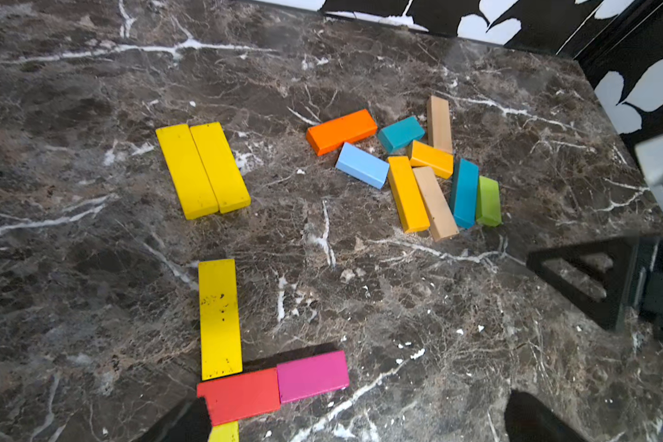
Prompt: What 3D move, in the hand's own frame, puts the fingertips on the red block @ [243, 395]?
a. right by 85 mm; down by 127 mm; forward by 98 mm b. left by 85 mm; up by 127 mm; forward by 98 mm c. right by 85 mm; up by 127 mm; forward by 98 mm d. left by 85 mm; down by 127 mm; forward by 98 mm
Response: d. left by 85 mm; down by 127 mm; forward by 98 mm

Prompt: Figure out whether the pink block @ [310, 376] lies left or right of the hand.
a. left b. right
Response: a. left

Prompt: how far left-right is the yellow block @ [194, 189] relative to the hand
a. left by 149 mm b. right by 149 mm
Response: a. left by 149 mm

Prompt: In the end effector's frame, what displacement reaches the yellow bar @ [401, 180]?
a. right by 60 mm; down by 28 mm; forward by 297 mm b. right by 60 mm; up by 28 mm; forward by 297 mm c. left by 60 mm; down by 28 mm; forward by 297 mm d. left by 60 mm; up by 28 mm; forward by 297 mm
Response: a. right by 60 mm; down by 28 mm; forward by 297 mm

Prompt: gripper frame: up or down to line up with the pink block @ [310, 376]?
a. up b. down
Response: b. down

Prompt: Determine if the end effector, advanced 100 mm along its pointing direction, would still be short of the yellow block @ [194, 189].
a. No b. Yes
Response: b. Yes

